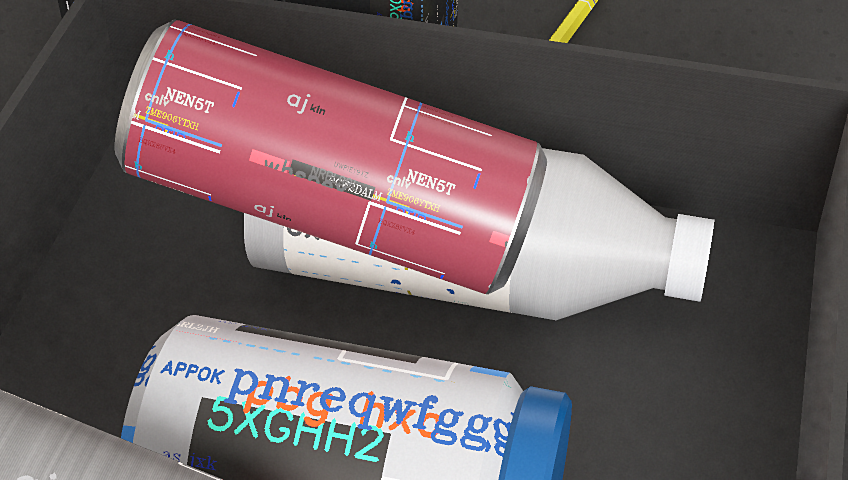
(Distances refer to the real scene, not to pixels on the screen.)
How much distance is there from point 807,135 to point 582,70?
0.287 feet

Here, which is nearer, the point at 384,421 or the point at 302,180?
the point at 384,421

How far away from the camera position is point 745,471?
52.3 centimetres

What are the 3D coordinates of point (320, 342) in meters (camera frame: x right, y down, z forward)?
(-0.032, 0.032, 0.476)

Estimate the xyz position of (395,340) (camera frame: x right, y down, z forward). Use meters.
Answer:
(-0.011, 0.037, 0.565)

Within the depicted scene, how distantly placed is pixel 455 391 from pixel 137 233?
0.199 meters

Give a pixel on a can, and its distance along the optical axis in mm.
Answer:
[329,156], 478 mm

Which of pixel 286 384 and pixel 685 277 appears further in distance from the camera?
pixel 685 277

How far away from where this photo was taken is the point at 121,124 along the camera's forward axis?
482mm

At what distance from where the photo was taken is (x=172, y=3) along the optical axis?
0.600 metres

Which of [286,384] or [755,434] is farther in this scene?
[755,434]

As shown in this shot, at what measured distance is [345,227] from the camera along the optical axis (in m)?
0.487

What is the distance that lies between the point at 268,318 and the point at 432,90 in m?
0.111

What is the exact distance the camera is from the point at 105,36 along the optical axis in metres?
0.617

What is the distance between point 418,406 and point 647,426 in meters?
0.120

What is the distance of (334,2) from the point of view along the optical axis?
0.618 meters

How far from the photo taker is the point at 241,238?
0.602 meters

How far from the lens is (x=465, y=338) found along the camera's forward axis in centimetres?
56.6
